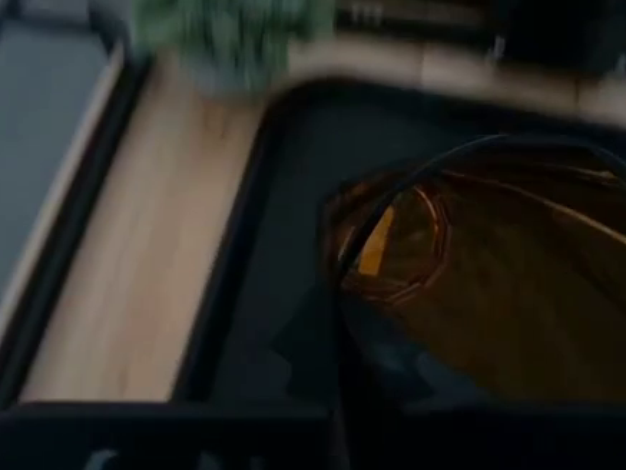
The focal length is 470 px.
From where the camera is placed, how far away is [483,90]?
1.377 feet

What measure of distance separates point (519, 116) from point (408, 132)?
0.297 feet

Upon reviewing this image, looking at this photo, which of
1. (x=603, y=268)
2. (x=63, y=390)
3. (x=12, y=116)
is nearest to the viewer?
(x=603, y=268)

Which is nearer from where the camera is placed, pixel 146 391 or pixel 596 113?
pixel 146 391

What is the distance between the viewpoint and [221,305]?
1.063 feet

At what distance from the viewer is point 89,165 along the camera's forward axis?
0.359 metres

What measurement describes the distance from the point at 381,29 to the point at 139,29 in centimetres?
22.7

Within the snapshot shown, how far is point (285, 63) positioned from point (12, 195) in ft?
4.163

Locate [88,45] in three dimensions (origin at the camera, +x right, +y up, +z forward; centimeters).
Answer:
(-75.9, 63.9, 152.7)

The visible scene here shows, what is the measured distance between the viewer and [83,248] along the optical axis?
1.132ft

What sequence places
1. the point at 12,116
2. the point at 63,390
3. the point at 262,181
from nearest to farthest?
the point at 63,390 → the point at 262,181 → the point at 12,116

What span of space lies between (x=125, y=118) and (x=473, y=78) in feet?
1.018

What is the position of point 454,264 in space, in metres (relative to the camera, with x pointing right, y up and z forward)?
(0.045, -0.009, 0.150)

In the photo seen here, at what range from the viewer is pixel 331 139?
1.279ft

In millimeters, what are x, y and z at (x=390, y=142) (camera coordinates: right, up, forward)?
(64, 77, 390)

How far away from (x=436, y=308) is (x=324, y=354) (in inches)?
3.17

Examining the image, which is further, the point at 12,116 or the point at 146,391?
the point at 12,116

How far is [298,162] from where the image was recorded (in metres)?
0.379

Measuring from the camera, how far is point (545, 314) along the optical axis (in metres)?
0.140

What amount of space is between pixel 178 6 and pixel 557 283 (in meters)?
0.295

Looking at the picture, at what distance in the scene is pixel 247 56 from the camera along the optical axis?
334mm

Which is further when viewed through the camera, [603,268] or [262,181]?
[262,181]

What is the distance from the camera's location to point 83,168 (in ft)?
1.176
